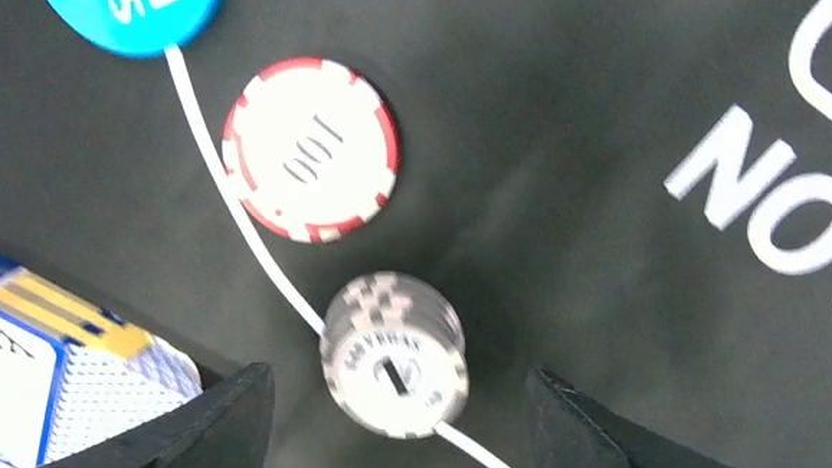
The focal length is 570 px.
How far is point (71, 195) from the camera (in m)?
0.163
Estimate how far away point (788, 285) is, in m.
0.137
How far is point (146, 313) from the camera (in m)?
0.178
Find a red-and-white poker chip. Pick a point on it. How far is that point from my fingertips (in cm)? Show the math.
Where the fingertips would meet: at (398, 377), depth ~ 14.9 cm
Red-and-white poker chip: at (308, 146), depth ~ 13.4 cm
Forward = object depth - fingertip depth = 13.4 - 14.9 = -1.5 cm
Right of the fingertips ~ -2.1 cm
Down from the fingertips ~ -5.7 cm
Total distance = sqrt(forward**2 + right**2 + down**2) = sqrt((-1.5)**2 + (-2.1)**2 + (-5.7)**2) = 6.3 cm
